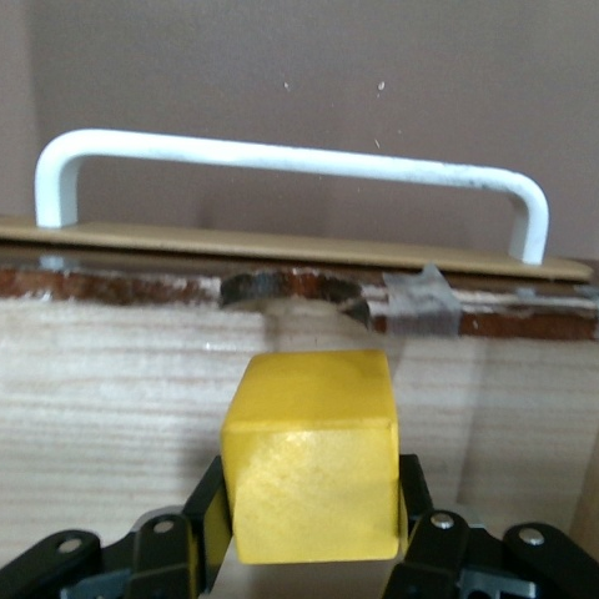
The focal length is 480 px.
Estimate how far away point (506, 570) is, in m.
0.103
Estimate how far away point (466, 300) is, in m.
0.132
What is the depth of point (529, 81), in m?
0.286
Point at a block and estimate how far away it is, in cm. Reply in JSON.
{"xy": [308, 454], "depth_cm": 12.9}
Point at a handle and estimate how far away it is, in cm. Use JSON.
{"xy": [283, 156], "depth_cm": 14.5}
